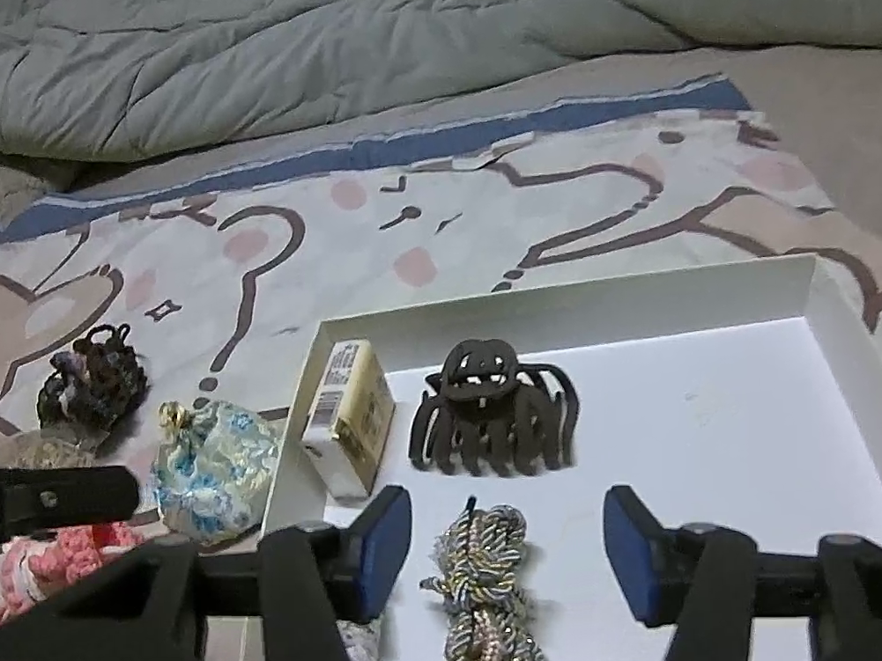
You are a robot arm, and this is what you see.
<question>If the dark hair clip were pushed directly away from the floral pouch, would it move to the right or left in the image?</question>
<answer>Right.</answer>
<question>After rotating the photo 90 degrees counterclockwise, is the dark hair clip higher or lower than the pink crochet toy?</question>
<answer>Higher.</answer>
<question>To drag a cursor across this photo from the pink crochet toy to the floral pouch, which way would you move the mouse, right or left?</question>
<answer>Right.</answer>
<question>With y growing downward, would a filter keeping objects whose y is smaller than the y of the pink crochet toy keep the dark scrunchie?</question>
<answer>Yes.</answer>
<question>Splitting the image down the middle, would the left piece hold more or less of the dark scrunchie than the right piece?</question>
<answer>More.</answer>
